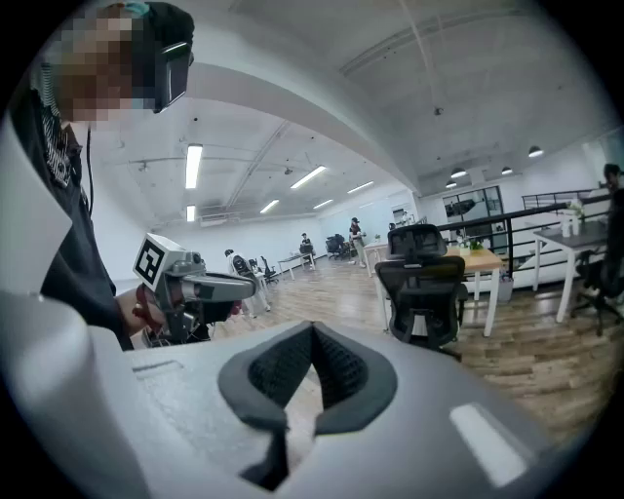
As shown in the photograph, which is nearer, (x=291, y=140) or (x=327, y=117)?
(x=327, y=117)

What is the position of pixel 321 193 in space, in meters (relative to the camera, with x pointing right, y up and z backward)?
(0.346, 2.483, -6.407)

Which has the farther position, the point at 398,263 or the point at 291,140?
the point at 291,140

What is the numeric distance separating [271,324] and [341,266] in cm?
368.6

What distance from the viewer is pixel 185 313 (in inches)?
7.42

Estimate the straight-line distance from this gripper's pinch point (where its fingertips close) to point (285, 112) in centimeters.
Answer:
126.8

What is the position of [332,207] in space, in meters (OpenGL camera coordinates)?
(0.861, 1.838, -6.382)

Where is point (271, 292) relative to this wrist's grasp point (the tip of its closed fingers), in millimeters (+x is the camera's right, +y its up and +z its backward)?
(-1304, -1339, -4282)

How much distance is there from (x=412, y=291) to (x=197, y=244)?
6.170m

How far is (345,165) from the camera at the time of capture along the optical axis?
5015 millimetres

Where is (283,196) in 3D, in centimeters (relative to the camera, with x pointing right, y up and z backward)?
(-137.3, 235.2, -637.3)

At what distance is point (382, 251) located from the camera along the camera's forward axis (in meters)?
4.045

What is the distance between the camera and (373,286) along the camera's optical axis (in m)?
3.016

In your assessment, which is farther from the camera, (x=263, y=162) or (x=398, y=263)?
(x=263, y=162)

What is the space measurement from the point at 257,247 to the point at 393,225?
497.5cm

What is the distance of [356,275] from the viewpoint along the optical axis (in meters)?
4.079

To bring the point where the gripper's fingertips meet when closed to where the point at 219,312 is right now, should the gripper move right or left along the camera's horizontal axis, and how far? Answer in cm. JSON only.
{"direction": "left", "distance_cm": 15.3}

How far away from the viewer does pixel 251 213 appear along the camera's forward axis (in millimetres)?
5754

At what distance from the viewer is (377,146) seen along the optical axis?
1.662 metres

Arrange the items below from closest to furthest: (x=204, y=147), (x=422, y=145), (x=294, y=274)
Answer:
1. (x=204, y=147)
2. (x=422, y=145)
3. (x=294, y=274)

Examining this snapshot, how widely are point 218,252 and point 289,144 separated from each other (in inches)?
175.19

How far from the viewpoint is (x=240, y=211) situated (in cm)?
539.2

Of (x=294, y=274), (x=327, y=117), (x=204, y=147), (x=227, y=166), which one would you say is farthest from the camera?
(x=294, y=274)

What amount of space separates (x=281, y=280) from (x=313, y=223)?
3.138 m

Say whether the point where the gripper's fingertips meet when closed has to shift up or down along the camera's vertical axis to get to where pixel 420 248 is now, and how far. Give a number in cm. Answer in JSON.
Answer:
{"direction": "up", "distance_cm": 5.5}

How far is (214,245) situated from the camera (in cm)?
494.1

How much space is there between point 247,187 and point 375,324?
5363 millimetres
